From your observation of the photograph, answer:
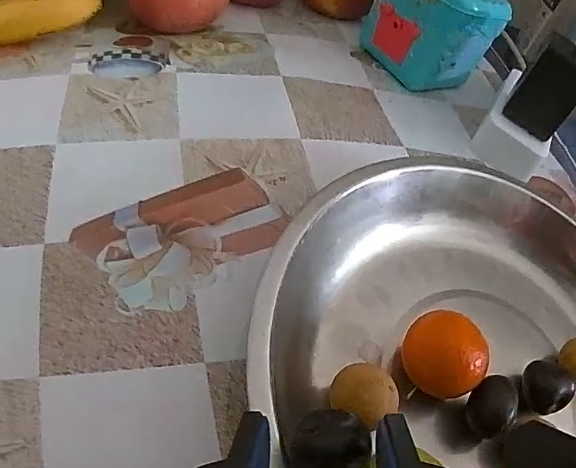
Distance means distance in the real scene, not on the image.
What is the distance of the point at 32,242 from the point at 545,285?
26.5 cm

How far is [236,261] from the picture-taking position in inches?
8.10

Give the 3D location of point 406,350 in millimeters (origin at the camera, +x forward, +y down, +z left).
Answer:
(180, 46, -47)

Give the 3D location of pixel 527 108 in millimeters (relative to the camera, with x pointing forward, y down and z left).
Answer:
(274, -87, -153)

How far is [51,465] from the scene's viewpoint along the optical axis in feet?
0.452

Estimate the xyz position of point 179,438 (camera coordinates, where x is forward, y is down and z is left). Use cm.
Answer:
(15.5, 7.2, 4.0)

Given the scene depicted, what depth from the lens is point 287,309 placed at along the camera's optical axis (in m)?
0.171

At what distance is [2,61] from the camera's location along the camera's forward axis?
0.836 ft

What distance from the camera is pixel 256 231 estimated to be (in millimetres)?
218

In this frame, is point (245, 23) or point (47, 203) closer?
point (47, 203)

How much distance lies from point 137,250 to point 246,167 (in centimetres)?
7.3

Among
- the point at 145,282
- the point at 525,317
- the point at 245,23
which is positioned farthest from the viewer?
the point at 245,23

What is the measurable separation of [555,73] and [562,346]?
16.5cm

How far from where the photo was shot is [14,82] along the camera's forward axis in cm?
24.3

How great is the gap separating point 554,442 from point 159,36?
1.052ft

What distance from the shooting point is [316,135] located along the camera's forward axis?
0.266m

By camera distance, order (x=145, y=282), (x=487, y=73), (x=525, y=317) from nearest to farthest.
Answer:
(x=145, y=282) < (x=525, y=317) < (x=487, y=73)

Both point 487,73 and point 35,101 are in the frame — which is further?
point 487,73

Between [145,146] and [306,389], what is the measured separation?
0.145 meters

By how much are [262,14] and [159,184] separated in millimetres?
206

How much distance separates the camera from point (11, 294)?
17.2 cm

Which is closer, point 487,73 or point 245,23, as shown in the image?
point 245,23

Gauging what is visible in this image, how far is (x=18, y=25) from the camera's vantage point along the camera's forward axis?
10.08 inches
